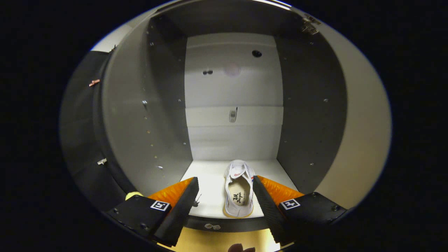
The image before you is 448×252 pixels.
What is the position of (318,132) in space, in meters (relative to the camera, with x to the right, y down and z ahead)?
(0.201, 0.006, 0.195)

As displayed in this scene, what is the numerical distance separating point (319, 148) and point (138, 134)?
356 mm

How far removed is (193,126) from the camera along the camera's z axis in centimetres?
40.1

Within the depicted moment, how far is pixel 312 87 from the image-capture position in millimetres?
193

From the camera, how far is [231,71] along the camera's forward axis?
1.119 feet

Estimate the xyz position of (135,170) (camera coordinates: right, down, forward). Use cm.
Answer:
(-15.0, 7.5, 13.0)

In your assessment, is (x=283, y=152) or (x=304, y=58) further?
(x=283, y=152)

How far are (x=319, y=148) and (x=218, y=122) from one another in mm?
322

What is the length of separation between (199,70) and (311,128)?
39.8 cm

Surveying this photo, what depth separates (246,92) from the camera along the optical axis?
363 mm

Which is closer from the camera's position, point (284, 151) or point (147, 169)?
point (147, 169)

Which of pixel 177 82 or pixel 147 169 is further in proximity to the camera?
pixel 177 82

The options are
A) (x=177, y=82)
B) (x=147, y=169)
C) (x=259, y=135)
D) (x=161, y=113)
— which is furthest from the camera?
(x=259, y=135)

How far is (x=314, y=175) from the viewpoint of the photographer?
19.1 centimetres

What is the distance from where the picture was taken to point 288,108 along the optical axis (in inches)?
13.14

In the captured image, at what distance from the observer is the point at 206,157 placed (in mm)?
437

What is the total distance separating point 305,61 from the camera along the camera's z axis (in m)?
0.18

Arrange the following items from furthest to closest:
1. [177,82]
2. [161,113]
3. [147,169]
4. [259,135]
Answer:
[259,135]
[177,82]
[161,113]
[147,169]

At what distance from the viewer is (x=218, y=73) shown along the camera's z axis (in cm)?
34.5

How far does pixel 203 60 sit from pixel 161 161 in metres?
0.38

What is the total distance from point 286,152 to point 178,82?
1.451 feet

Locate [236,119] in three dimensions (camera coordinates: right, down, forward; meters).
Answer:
(0.032, -0.045, 0.391)

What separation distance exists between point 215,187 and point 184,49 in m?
0.53
